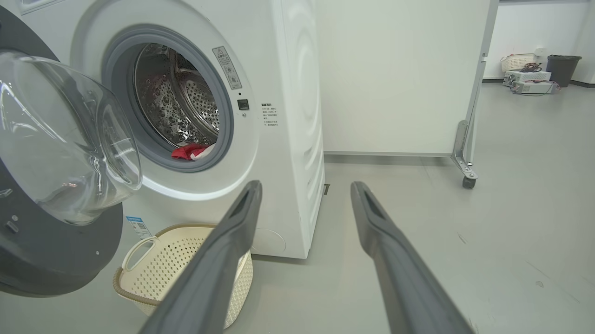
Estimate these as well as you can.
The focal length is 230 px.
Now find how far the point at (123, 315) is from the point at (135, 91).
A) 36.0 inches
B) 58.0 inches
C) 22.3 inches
C)
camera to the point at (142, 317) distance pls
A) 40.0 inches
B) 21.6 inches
B)
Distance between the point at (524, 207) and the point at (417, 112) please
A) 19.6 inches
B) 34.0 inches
A)
